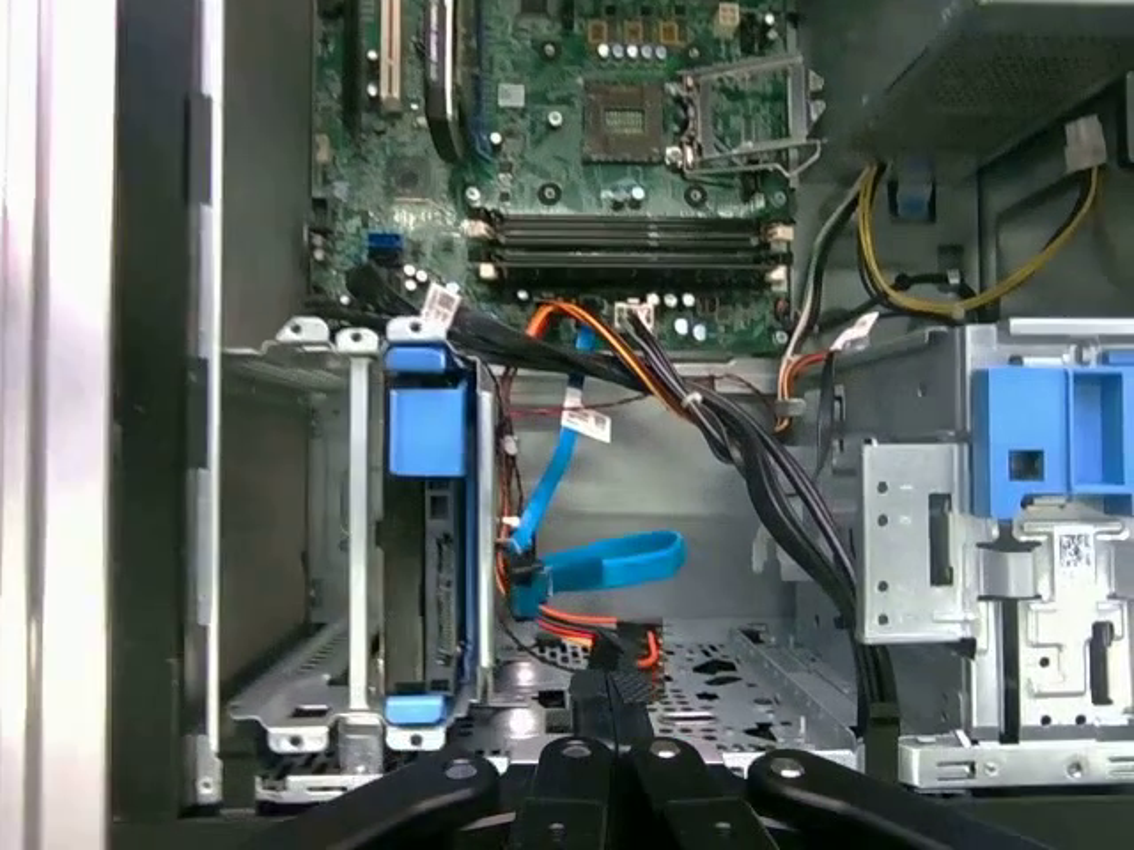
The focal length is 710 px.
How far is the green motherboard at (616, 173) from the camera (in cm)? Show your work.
Actual size ≈ 24.3 cm
Opposite edges: (314, 165), (791, 178)
Size in pixels = √((791 - 314)² + (178 - 165)²) = 477 px
Depth = focal length · actual size / size in pixels = 710 · 24.3 / 477 = 36.2 cm
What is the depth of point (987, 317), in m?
0.339
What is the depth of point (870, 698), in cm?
21.4
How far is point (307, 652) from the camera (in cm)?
28.0
